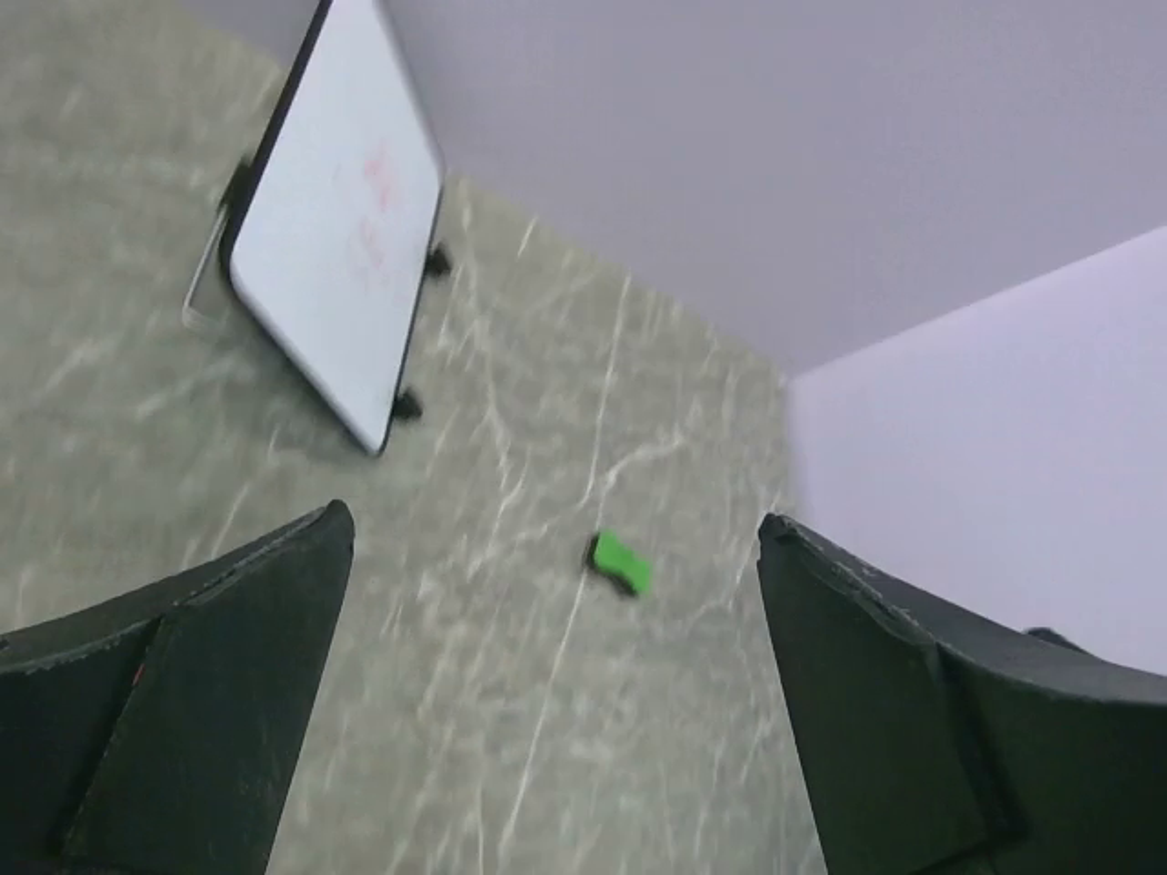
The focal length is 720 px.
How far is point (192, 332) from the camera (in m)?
0.474
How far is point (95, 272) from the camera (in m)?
0.443
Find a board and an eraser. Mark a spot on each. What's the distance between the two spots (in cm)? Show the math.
Board: at (338, 219), depth ≈ 45.3 cm
Eraser: at (620, 564), depth ≈ 67.6 cm
Gap across the image ≈ 32.1 cm
Depth gap = 67.6 - 45.3 = 22.3 cm
Straight-line distance = √(gap across the image² + depth gap²) = √(32.1² + 22.3²) = 39.1 cm
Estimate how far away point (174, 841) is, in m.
0.087
